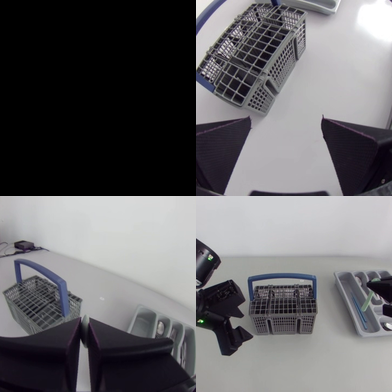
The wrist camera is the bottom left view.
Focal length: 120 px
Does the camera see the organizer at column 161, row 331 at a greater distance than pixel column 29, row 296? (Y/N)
Y.
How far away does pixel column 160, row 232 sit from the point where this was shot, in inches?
Pixel column 160, row 232 sits about 20.6 inches away.
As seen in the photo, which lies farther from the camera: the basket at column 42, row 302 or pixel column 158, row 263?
Pixel column 158, row 263 is further away.
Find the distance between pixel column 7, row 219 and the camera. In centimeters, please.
Somewhere near 114.8 centimeters.
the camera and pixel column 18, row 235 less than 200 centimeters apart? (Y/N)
Y.
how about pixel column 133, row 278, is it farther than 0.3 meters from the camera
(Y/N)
Y.
